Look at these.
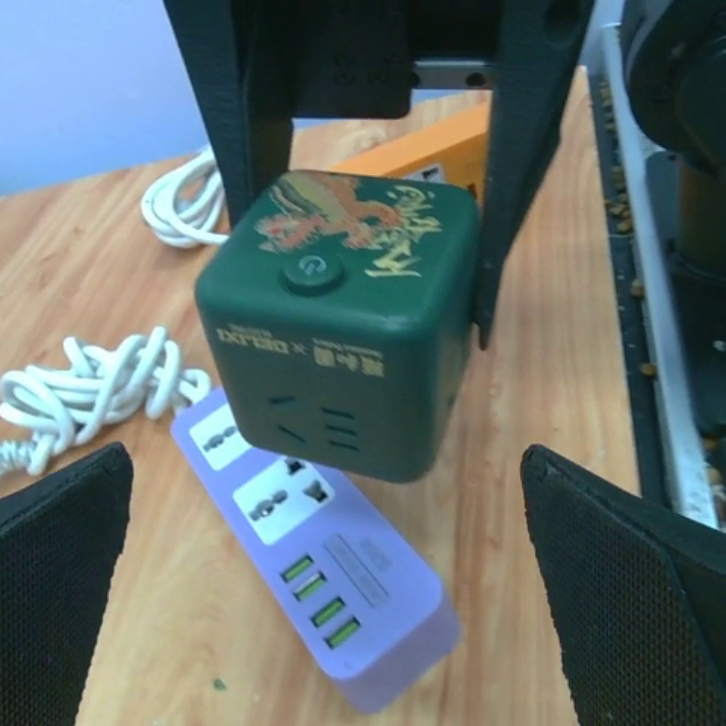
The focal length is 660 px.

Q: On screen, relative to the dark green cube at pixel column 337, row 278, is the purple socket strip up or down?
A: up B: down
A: B
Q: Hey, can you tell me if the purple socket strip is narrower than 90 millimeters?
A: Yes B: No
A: A
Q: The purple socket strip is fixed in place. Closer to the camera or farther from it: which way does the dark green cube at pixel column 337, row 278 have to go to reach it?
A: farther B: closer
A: A
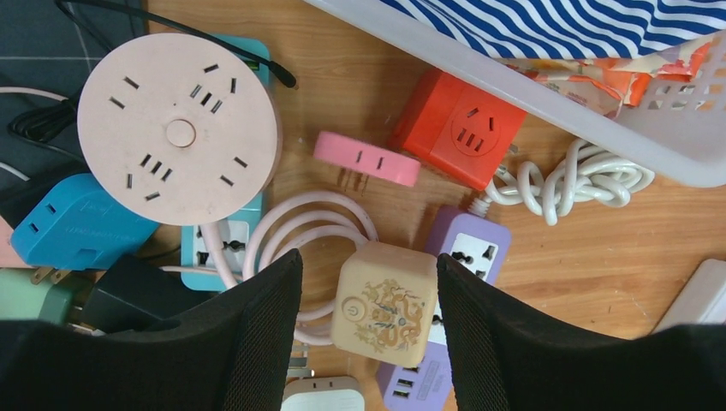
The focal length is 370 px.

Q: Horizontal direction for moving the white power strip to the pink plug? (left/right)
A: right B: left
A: B
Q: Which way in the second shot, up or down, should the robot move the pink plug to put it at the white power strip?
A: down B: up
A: A
